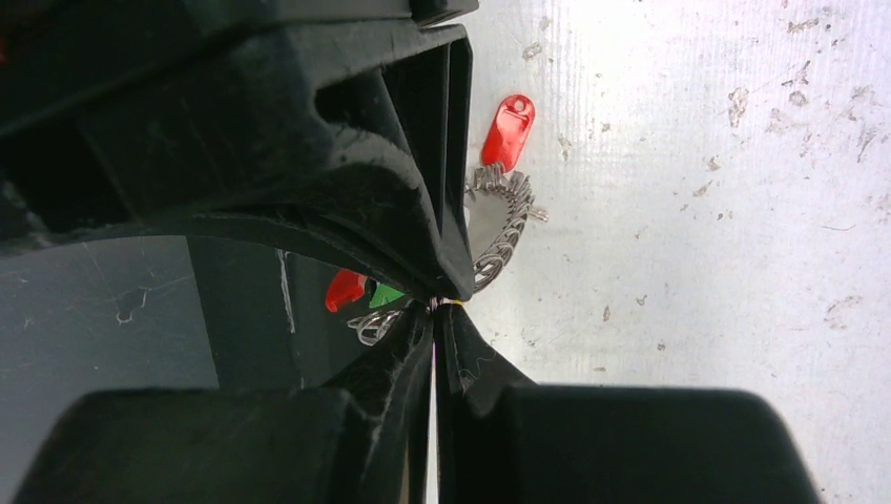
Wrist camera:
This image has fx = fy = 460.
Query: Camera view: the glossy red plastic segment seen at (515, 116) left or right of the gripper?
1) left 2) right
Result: 2
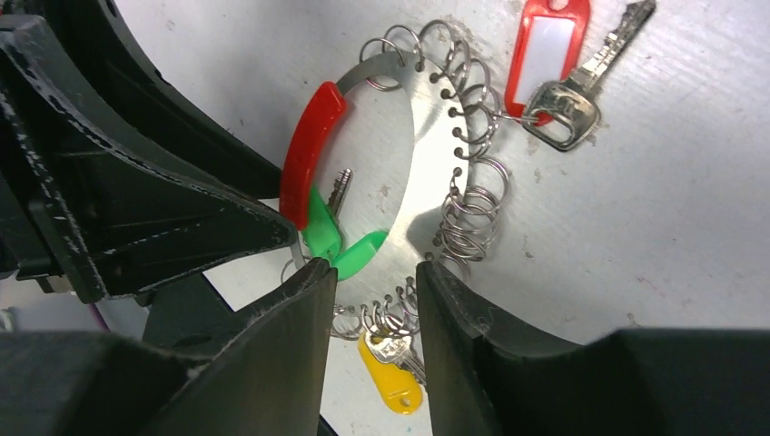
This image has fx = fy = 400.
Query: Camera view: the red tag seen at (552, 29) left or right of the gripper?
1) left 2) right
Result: 2
